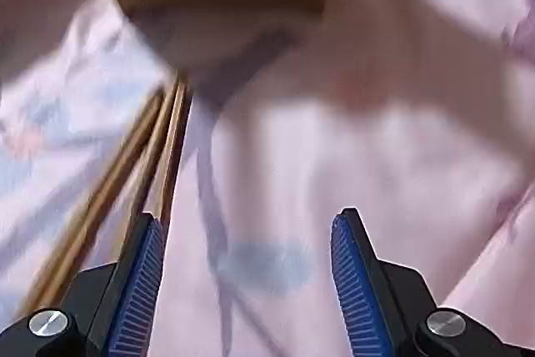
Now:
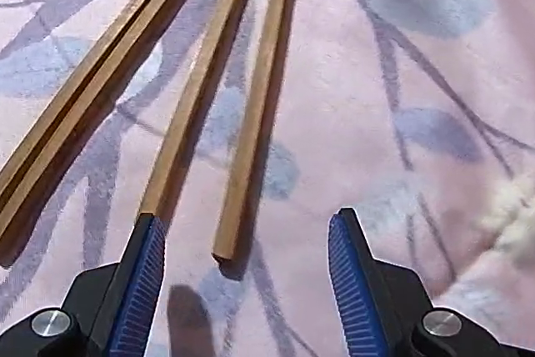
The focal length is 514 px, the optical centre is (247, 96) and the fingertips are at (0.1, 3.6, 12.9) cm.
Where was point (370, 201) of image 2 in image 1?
out of view
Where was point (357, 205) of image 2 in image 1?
out of view
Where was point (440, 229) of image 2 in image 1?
out of view
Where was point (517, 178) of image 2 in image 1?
out of view
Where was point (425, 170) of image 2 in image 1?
out of view
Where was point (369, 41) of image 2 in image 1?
[214, 303]
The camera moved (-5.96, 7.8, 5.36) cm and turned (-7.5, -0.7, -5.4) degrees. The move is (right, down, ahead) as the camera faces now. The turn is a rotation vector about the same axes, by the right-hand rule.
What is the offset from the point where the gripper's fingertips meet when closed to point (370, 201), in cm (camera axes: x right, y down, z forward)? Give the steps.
Same point in image 1: out of view, so can't triangulate
Estimated depth: about 13.6 cm
Right of the camera = (x - centre x) * depth / focal length = (370 - 247) * 13.6 / 514 = 3.3 cm
Down from the camera = (y - centre y) * depth / focal length = (201 - 96) * 13.6 / 514 = 2.8 cm
From the fingertips = (right, down, depth) - fingertips = (3.3, 2.8, 13.6) - (0.1, 3.6, 12.9) = (3.2, -0.8, 0.7) cm
Between the fingers? maybe
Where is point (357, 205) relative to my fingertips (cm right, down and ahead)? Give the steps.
Same point in image 1: out of view, so can't triangulate
Estimated depth: about 13.6 cm
Right of the camera = (x - centre x) * depth / focal length = (357 - 247) * 13.6 / 514 = 2.9 cm
Down from the camera = (y - centre y) * depth / focal length = (205 - 96) * 13.6 / 514 = 2.9 cm
From the fingertips = (right, down, depth) - fingertips = (2.9, 2.9, 13.6) - (0.1, 3.6, 12.9) = (2.8, -0.7, 0.7) cm
Between the fingers? maybe
